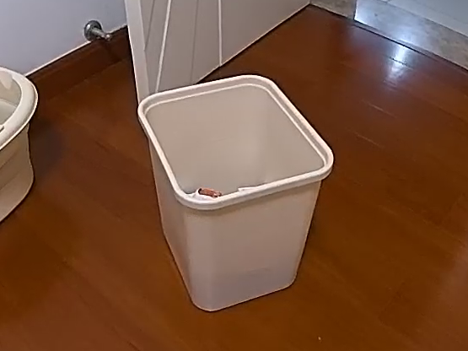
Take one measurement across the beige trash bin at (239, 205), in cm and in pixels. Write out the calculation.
Actual span ≈ 32.5 cm
Opposite edges: (223, 79), (270, 293)
Span in pixels = √((270 − 223)² + (293 − 79)²) = 219 px
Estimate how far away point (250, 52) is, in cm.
127.7
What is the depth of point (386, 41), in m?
1.340
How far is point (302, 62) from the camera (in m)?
1.247
